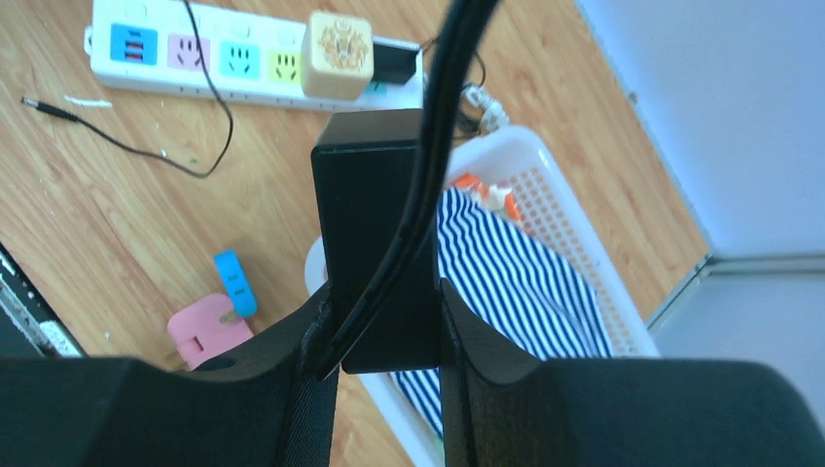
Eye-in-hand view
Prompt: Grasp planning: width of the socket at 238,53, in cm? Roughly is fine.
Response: 3

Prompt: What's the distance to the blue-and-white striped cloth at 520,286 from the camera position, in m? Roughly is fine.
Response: 0.43

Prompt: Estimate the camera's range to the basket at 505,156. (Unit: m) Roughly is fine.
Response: 0.42

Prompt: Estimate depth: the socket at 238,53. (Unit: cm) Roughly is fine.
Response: 39

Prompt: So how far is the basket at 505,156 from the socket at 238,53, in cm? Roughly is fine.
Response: 27

